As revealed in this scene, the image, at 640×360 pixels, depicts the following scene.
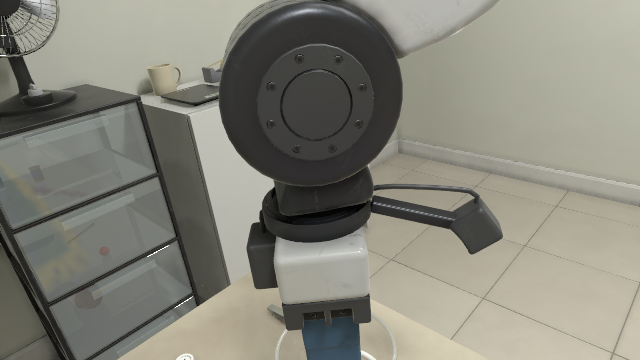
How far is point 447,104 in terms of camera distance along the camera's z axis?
2.459 metres

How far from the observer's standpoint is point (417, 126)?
2661mm

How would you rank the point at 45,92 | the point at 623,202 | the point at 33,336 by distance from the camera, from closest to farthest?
the point at 45,92 < the point at 33,336 < the point at 623,202

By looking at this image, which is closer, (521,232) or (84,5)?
(84,5)

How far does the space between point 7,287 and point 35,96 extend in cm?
68.2

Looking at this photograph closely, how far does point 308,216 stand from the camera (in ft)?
0.807

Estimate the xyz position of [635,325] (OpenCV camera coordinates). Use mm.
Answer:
(1018, 469, 1362)

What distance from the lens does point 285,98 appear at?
193 mm

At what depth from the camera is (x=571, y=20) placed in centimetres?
188.3

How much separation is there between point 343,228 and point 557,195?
2.229 metres

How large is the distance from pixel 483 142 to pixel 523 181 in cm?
30.1

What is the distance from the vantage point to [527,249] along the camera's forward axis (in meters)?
1.768

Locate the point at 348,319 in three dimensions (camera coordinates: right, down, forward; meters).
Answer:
(0.019, 0.093, 0.281)

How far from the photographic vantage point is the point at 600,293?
1502 millimetres

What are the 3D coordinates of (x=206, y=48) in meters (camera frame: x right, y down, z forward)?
(-0.444, -0.515, 1.652)

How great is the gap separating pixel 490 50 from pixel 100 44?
70.74 inches

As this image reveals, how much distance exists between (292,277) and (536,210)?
6.820 ft

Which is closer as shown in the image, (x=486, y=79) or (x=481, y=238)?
(x=481, y=238)

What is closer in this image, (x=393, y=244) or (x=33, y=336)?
(x=33, y=336)

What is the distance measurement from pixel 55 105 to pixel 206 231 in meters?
0.579

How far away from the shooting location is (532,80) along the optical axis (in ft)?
6.859

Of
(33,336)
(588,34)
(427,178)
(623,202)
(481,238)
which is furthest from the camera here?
(427,178)

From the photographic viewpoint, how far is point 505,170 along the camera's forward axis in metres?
2.354
